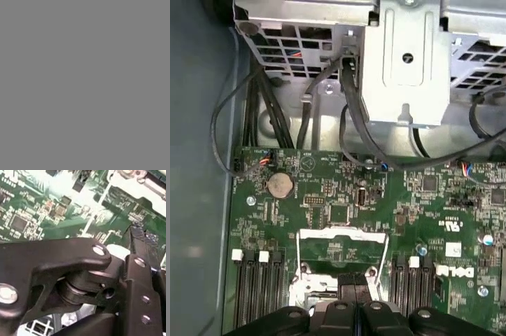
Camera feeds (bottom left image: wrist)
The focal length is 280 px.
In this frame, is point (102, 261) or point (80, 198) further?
point (80, 198)

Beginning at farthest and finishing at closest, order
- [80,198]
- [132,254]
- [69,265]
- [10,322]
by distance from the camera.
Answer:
1. [80,198]
2. [132,254]
3. [69,265]
4. [10,322]

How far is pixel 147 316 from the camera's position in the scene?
0.083 metres

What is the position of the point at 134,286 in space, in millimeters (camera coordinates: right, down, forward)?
(18, 12, 97)

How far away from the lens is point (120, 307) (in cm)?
8.8

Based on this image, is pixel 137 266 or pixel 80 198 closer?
pixel 137 266

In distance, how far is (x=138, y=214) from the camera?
21.7 centimetres

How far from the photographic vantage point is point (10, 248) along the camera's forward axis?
0.091 meters

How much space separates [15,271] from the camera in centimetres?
8.2

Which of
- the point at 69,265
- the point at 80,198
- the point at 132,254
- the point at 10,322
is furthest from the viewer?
the point at 80,198

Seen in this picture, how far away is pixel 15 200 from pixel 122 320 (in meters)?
0.170

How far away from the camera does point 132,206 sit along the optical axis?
0.702ft

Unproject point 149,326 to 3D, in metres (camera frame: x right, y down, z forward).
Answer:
(0.019, 0.021, 0.079)

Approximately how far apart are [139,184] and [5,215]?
110mm

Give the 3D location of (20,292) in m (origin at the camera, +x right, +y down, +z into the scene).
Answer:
(-0.016, 0.011, 0.076)

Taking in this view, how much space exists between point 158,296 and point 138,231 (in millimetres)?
68

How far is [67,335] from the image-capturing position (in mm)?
73

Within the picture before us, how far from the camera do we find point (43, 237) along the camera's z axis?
23.8 centimetres

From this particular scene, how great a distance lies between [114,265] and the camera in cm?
12.3

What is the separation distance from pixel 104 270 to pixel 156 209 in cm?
10.2

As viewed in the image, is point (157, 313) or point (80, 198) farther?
point (80, 198)

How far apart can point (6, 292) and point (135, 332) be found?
36 mm
